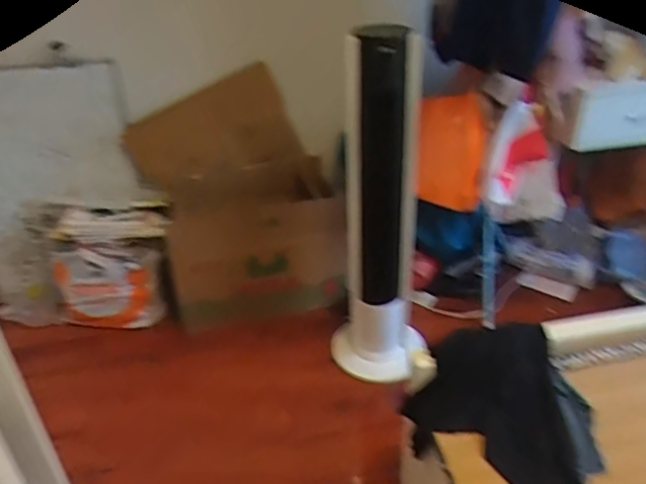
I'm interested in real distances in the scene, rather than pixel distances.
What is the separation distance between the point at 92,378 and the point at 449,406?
5.405 feet

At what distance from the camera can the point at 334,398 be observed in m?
2.012

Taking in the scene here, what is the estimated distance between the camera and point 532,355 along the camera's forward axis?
1250mm

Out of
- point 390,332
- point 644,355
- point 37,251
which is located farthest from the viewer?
point 37,251

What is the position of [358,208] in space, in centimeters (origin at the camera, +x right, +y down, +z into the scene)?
(10.3, -9.7, 170.2)

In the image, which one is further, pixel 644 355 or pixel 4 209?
pixel 4 209

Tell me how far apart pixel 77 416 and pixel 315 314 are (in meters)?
1.127

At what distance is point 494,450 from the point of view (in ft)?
3.790

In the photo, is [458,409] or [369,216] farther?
[369,216]

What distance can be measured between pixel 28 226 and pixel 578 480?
1.905m

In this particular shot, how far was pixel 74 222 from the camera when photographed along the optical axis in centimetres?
197.3

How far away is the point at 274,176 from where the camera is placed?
6.926 feet

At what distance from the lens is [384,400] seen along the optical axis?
6.193 feet

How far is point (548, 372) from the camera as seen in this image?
48.58 inches

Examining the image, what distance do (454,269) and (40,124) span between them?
1.626 metres

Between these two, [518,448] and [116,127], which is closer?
[518,448]

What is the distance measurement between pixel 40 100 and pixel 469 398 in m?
1.705

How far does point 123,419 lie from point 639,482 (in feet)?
6.272

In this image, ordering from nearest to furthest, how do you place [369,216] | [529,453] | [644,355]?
[529,453] → [644,355] → [369,216]

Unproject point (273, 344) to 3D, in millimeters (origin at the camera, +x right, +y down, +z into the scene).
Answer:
(-178, 364, 2061)

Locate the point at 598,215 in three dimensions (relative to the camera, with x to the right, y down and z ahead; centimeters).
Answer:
(127.1, -12.1, 267.5)

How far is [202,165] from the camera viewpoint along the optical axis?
90.60 inches

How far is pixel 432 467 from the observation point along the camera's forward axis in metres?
1.177
